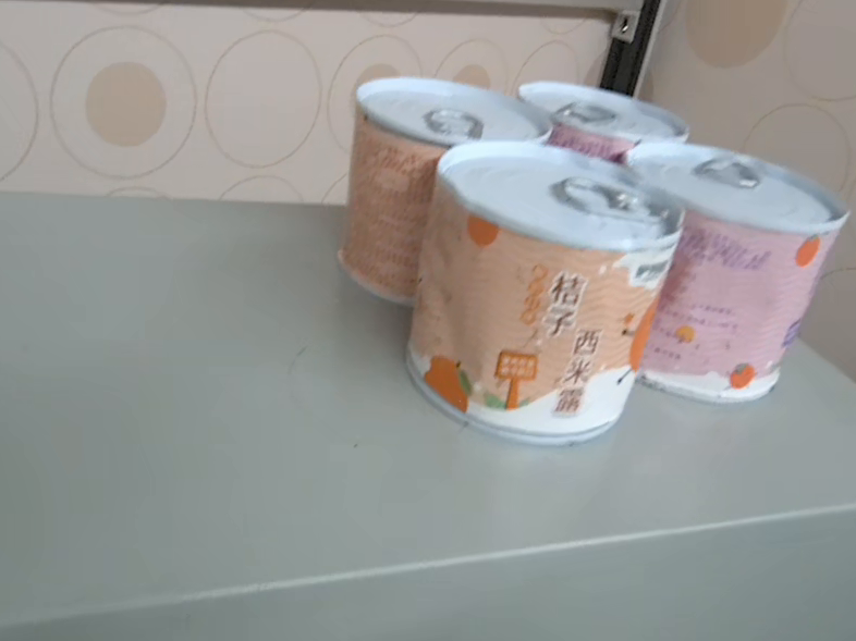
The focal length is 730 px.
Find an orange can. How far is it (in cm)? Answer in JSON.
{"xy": [551, 237], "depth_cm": 18.8}
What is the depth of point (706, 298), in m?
0.226
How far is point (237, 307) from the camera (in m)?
0.256
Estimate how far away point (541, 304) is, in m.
0.195
